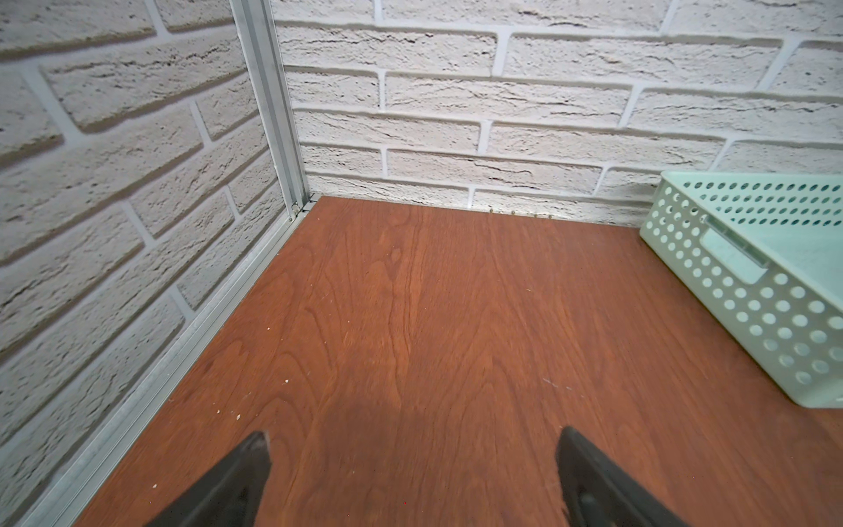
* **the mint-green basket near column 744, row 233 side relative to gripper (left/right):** right
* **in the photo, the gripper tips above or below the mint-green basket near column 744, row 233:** below
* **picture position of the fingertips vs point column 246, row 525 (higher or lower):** higher
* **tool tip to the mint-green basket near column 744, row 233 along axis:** 19.5 centimeters
